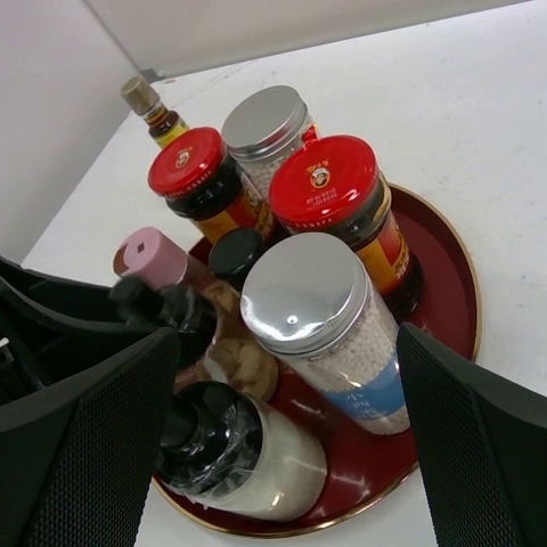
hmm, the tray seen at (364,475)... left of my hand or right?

Pretty sure it's right.

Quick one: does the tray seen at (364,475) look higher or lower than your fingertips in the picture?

In the picture, the tray seen at (364,475) appears lower than the fingertips.

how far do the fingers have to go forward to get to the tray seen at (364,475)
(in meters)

About 0.006 m along the axis.

